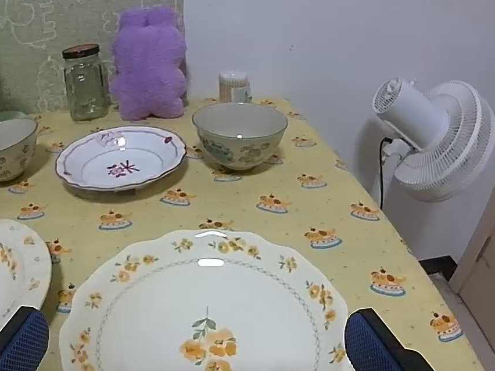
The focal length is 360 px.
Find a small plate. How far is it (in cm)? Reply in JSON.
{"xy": [125, 158], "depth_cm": 51.4}
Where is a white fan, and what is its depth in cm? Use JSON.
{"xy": [445, 126], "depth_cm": 59.3}
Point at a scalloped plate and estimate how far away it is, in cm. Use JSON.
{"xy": [203, 354], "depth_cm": 25.8}
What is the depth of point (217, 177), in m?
0.477
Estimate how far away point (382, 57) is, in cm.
71.0
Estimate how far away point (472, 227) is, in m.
1.083
